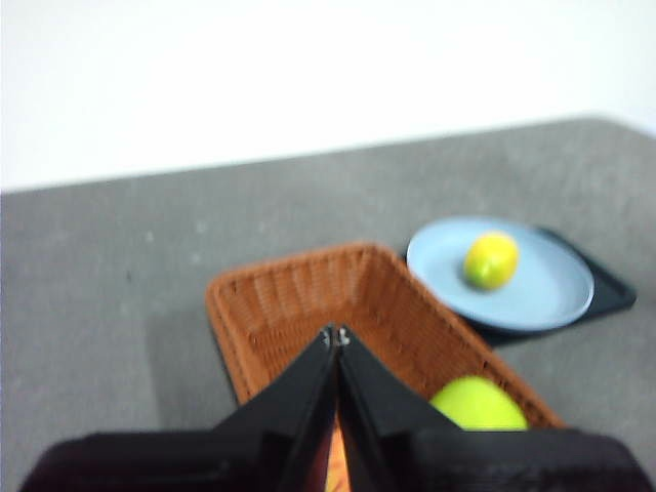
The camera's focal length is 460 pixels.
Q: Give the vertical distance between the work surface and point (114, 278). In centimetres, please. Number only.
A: 0.0
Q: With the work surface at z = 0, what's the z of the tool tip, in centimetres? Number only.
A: 24.1
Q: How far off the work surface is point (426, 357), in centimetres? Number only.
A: 2.3
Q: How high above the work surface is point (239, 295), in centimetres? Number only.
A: 4.4
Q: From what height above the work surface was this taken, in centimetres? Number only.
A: 33.5
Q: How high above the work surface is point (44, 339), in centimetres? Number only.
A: 0.0
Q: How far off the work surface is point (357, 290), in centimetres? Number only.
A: 1.5
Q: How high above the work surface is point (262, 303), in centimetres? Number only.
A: 2.8
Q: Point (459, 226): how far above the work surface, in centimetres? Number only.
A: 1.8
